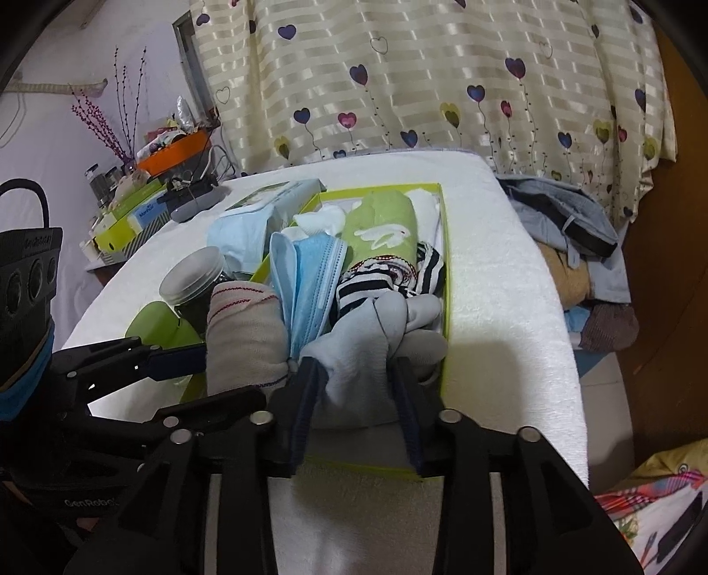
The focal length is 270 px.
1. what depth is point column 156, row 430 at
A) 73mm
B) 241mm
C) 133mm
A) 73mm
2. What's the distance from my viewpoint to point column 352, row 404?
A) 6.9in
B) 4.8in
B) 4.8in
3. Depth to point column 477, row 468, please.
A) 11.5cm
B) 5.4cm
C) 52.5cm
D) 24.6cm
B) 5.4cm
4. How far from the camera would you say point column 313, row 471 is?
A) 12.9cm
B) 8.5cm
A) 12.9cm
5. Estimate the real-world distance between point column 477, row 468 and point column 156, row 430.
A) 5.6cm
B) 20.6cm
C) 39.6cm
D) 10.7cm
D) 10.7cm
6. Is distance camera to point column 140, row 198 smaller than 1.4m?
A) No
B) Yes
B) Yes
